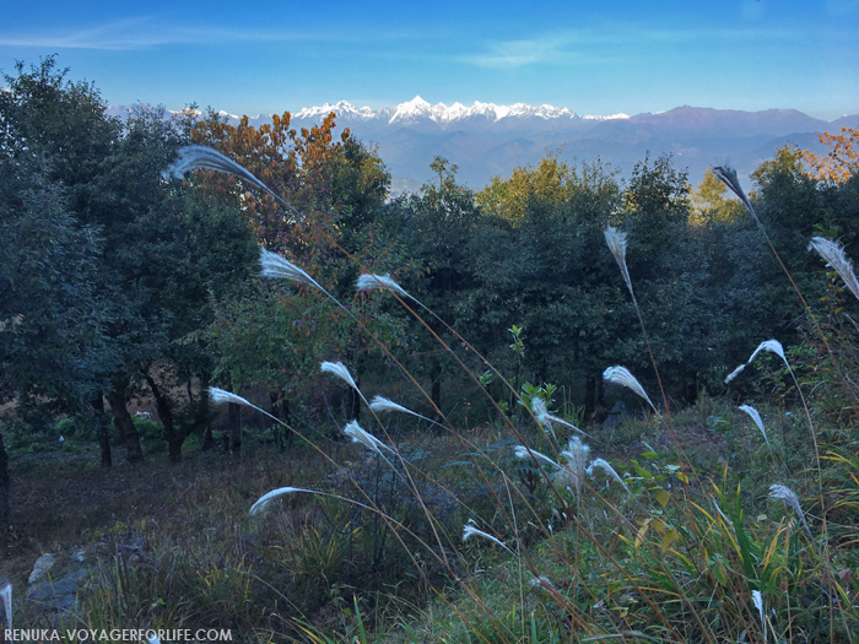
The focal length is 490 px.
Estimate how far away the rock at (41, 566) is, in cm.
488.1
